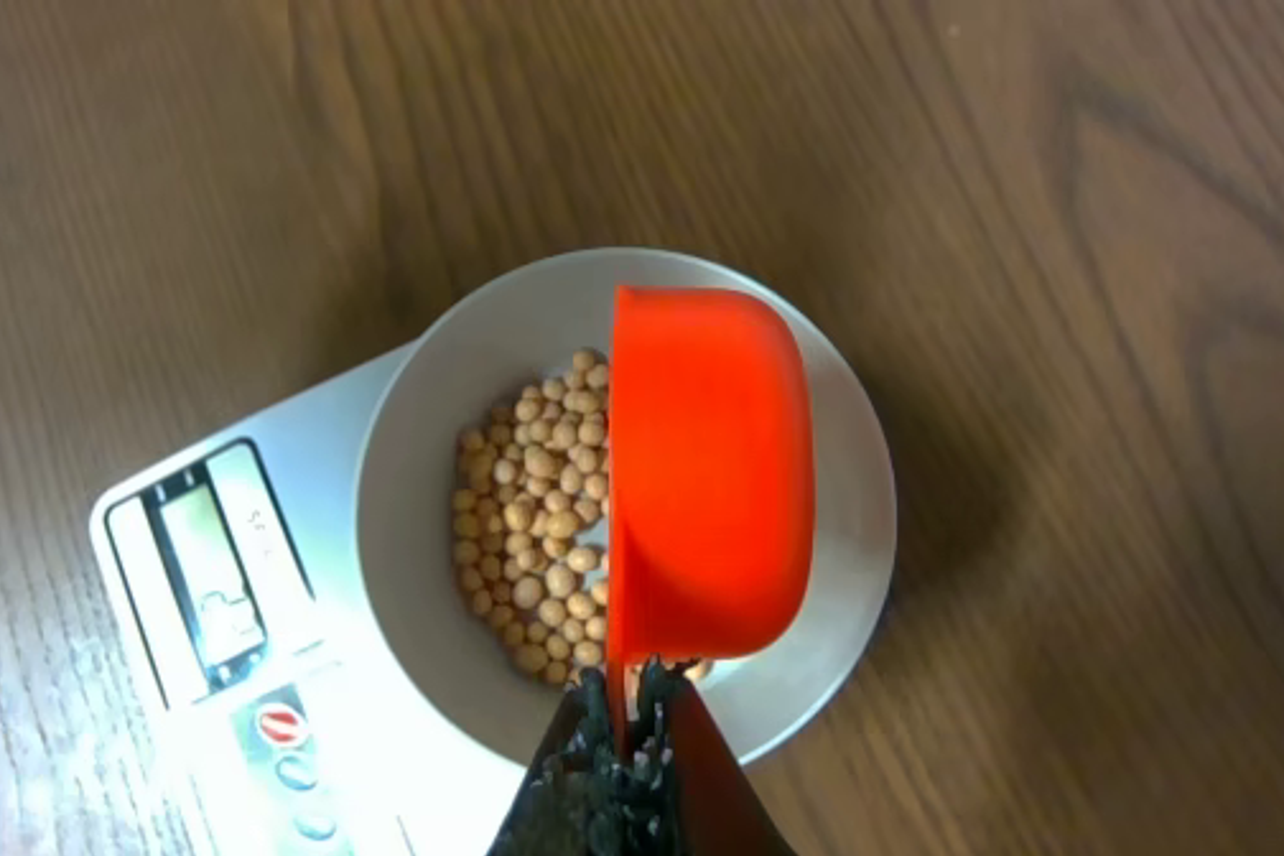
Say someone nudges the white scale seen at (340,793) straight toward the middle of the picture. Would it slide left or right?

right

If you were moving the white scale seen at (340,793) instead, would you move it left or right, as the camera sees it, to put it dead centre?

right

